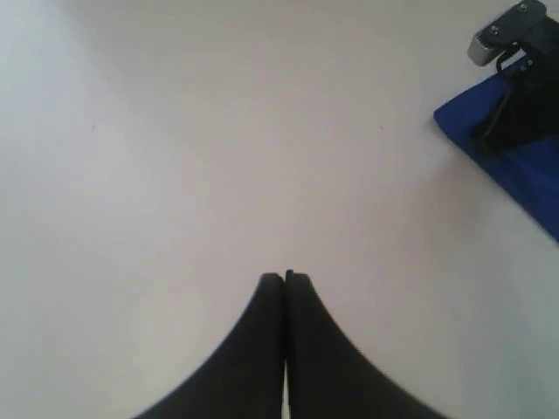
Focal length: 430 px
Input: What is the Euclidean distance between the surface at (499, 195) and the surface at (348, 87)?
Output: 22.2 cm
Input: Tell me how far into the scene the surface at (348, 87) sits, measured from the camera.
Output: 55.8 cm
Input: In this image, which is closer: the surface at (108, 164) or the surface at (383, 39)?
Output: The surface at (108, 164)
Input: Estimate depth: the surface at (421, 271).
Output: 42.6 cm
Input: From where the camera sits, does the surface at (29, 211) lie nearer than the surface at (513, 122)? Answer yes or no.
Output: No
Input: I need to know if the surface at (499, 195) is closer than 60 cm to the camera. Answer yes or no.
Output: Yes
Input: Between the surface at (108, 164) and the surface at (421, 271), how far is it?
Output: 37.2 cm
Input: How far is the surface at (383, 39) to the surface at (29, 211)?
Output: 49.6 cm
